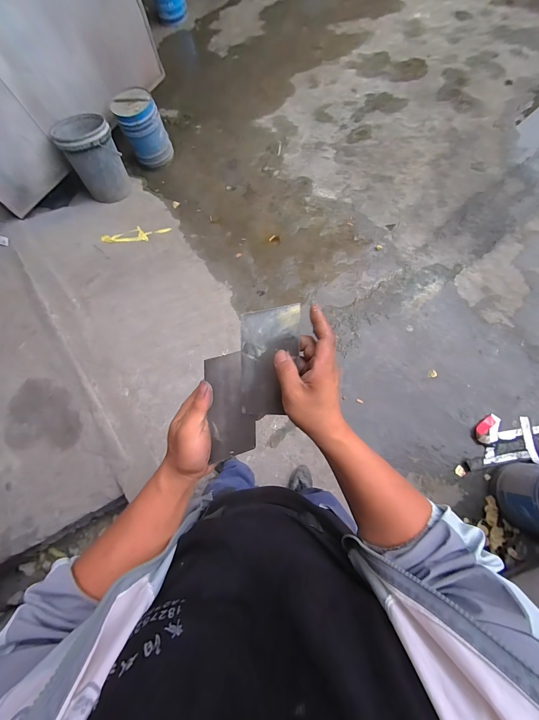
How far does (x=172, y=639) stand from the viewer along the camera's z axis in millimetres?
199

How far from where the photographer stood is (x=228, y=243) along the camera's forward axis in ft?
5.83

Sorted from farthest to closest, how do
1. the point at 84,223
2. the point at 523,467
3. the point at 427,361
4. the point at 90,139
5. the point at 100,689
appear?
the point at 84,223
the point at 90,139
the point at 427,361
the point at 523,467
the point at 100,689

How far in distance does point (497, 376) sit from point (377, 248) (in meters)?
0.94

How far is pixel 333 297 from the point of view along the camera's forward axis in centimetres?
159.8

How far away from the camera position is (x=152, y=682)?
17.4 centimetres

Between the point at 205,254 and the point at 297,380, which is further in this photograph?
the point at 205,254

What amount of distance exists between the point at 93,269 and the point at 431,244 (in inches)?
79.79

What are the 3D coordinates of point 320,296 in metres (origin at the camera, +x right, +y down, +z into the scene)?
(0.289, -0.361, 1.592)

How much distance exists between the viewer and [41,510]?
4.216 feet

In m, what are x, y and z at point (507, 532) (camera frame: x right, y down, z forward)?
(1.039, 0.754, 1.220)

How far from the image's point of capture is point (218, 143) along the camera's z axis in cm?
211.6

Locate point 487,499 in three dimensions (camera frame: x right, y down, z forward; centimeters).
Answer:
(99.0, 63.1, 126.4)

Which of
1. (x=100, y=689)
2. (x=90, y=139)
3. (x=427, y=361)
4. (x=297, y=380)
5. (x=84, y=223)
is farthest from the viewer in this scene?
(x=84, y=223)

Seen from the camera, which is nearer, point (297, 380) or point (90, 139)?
point (297, 380)

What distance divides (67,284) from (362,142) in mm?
2130

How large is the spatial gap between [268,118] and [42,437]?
2597mm

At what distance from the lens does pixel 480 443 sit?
133.9 centimetres

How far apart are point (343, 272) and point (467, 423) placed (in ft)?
3.37

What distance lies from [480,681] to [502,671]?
16 millimetres

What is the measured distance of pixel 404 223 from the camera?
1.74 m

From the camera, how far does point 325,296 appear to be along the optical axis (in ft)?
5.23

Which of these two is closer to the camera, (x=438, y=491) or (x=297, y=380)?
(x=297, y=380)
